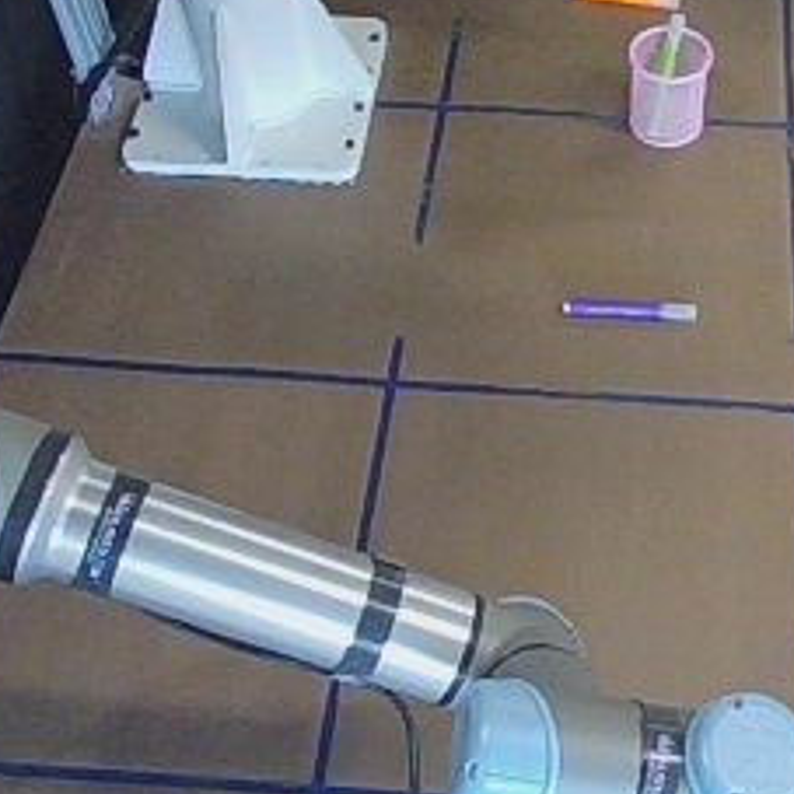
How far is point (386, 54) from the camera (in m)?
1.53
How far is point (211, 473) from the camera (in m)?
1.20
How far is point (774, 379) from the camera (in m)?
1.26
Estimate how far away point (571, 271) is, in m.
1.35
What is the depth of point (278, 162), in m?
1.41
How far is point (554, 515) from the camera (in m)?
1.17
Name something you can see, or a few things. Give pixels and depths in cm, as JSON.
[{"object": "pink mesh pen holder", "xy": [666, 89], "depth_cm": 141.1}]
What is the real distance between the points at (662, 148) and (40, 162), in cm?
75.2
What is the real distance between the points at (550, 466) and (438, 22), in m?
0.66
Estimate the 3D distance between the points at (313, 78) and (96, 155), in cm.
25.6
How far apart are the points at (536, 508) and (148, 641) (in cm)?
35.4
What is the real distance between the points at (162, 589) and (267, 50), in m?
0.78
